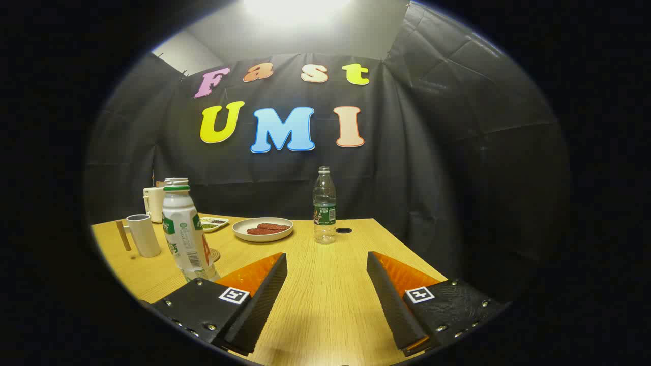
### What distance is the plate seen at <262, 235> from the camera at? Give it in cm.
Estimated at 42.0cm.

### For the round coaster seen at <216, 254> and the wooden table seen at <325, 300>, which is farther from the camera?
The round coaster sits farther back.

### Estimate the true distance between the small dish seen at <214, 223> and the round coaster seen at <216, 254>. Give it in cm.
30.3cm

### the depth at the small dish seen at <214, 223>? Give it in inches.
20.9in from the camera.

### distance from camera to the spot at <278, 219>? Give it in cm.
Looks like 59.5cm.

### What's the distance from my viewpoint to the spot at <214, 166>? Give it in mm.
864mm, roughly.

